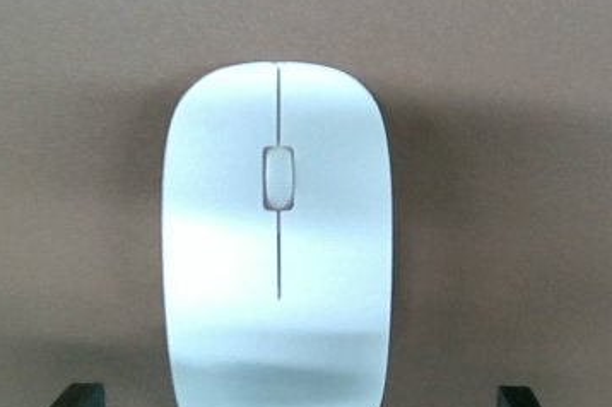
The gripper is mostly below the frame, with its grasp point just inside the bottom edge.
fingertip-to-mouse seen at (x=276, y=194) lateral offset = 0.7 cm left
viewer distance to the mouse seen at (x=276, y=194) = 16.6 cm
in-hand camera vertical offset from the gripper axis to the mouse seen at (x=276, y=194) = 5.1 cm up
